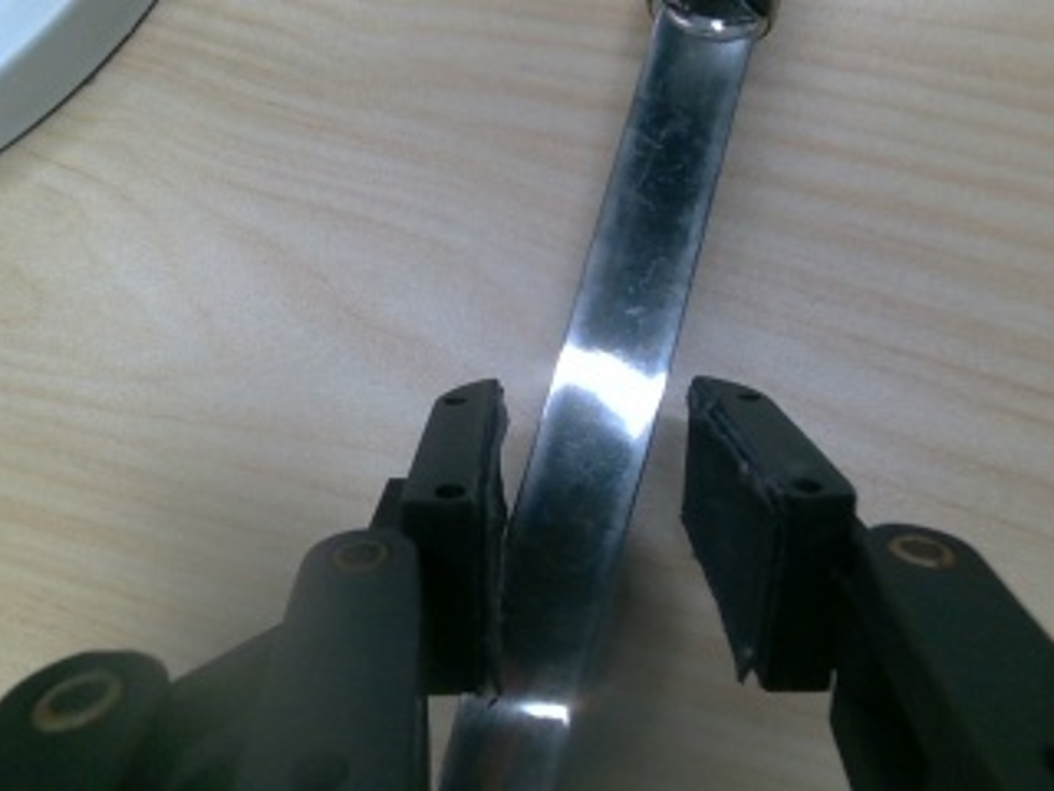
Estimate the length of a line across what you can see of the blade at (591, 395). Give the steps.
True span ≈ 1.4 cm
Endpoints: (554, 385), (653, 412)
Span in the image = √((653 − 554)² + (412 − 385)²) = 103 px
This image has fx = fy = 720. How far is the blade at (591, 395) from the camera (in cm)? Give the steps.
Depth = focal length × true span ÷ span in the image = 720 × 1.4 ÷ 103 = 9.8 cm
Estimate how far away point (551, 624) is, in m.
0.09
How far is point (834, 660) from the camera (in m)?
0.07
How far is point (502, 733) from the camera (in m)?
0.09
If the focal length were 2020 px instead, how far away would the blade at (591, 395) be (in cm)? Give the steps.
Depth = focal length × true span ÷ span in the image = 2020 × 1.4 ÷ 103 = 27.5 cm
